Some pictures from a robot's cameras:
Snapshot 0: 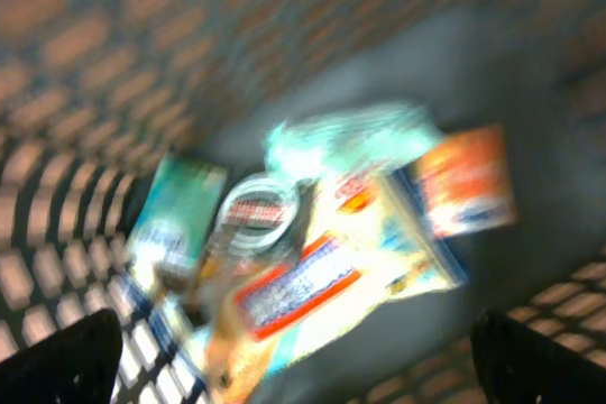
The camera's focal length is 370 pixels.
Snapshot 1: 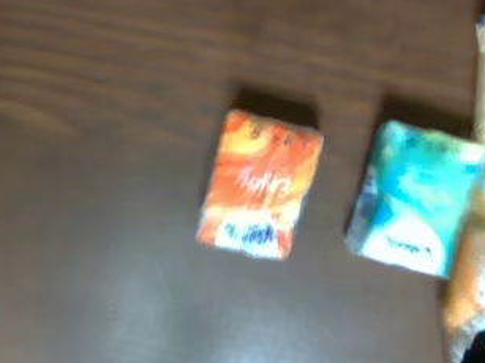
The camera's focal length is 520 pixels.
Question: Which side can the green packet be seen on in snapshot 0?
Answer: left

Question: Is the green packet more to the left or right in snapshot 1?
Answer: right

